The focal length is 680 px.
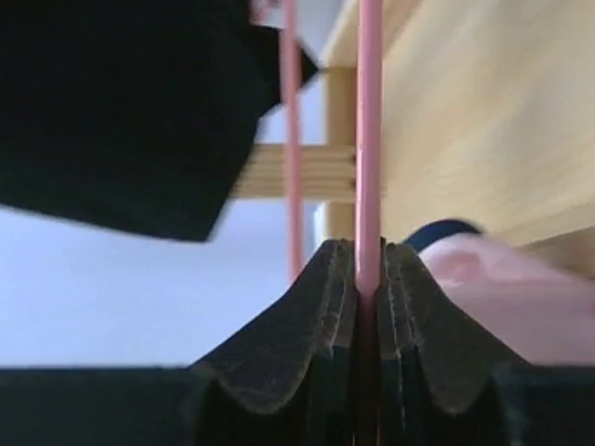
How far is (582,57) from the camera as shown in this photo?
0.271m

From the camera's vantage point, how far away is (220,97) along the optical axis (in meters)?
0.329

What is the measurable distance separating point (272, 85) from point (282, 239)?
25.36 inches

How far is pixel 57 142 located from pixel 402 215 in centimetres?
28.2

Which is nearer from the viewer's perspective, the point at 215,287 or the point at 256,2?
the point at 256,2

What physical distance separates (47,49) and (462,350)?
0.287 meters

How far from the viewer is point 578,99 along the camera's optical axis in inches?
10.81

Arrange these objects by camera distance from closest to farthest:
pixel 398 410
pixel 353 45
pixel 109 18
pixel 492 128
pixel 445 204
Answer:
pixel 398 410 < pixel 109 18 < pixel 492 128 < pixel 445 204 < pixel 353 45

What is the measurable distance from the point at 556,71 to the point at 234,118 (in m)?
0.153

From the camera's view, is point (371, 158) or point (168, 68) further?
point (168, 68)

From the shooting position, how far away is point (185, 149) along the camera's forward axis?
333mm

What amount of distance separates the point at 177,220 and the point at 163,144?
0.039 m

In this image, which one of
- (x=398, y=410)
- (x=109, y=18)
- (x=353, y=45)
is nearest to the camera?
(x=398, y=410)

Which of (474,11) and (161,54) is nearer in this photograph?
(161,54)

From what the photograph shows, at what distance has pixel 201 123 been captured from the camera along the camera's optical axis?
0.331 m

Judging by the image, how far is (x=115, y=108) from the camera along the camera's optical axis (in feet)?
1.070

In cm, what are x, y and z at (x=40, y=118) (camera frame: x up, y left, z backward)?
(4.9, 11.7, -32.2)

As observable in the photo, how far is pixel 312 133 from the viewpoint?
62.0 centimetres

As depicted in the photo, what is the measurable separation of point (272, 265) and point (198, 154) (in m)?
0.632

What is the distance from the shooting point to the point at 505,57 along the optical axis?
34.4 centimetres

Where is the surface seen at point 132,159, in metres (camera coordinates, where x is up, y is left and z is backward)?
(0.031, 0.078, -0.332)

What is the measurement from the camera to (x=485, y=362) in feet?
0.260

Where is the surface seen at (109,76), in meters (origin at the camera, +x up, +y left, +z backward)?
(0.069, 0.087, -0.324)
